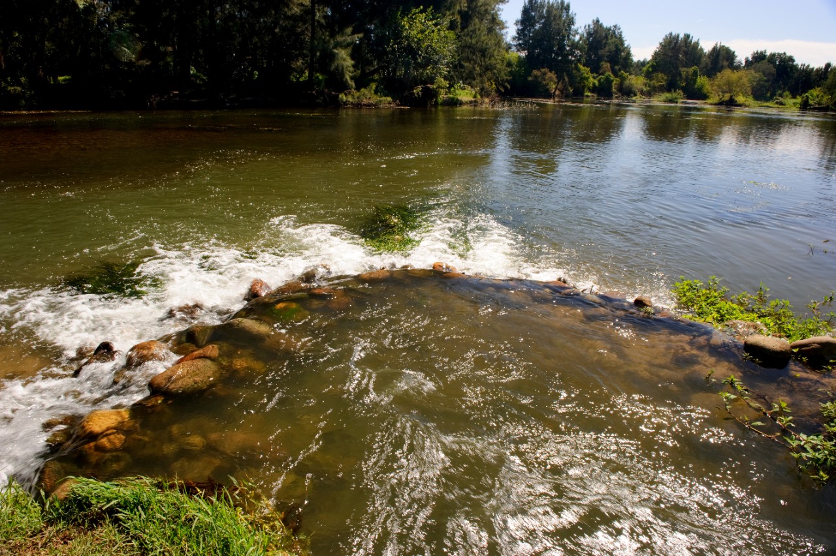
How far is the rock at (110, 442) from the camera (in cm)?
446.1
